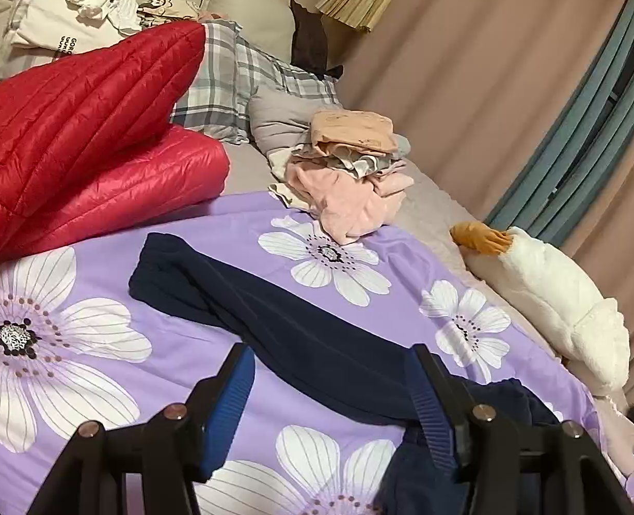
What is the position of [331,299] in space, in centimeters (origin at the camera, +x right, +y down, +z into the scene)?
(2.0, 6.1, 45.6)

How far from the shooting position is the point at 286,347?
31.8cm

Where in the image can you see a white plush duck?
[555,304]

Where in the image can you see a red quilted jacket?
(60,139)

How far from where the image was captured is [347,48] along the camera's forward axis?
1.360m

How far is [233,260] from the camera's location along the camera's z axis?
41.2cm

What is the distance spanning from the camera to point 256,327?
12.40 inches

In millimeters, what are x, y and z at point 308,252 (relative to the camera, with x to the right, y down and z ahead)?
(-13, -8, 526)

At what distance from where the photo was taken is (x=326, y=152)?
599mm

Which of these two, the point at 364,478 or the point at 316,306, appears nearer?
the point at 364,478

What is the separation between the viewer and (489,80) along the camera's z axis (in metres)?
1.085

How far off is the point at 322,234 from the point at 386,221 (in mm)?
166

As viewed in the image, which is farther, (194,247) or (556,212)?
(556,212)

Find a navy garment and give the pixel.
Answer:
(282, 314)

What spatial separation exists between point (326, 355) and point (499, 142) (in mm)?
1271

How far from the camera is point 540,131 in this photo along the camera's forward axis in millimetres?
1026

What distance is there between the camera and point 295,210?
60.6 cm

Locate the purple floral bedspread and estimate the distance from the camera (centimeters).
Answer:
[91,371], 20.3 centimeters

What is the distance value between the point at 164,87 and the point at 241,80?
0.574 metres

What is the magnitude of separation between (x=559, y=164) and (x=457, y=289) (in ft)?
3.138

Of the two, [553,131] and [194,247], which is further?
[553,131]
